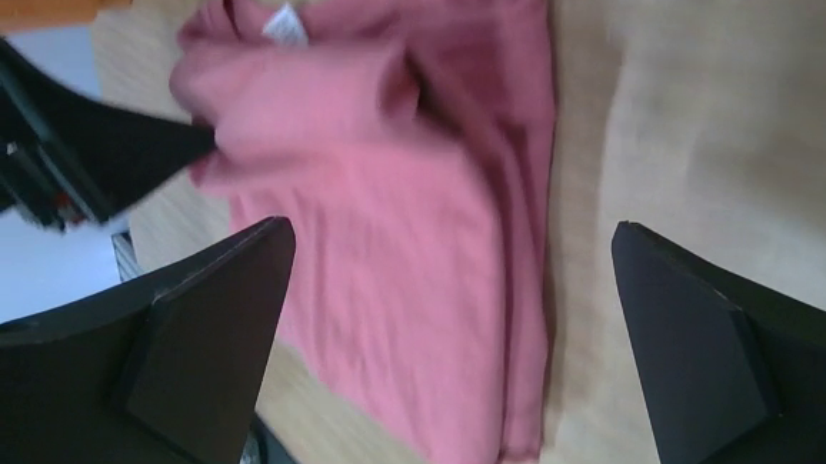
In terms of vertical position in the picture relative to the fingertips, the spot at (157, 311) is further down.
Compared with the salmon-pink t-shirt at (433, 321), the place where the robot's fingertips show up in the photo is higher.
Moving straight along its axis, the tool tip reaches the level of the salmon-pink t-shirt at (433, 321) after 0.8 in.
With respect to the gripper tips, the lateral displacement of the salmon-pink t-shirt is 0.3 in left.
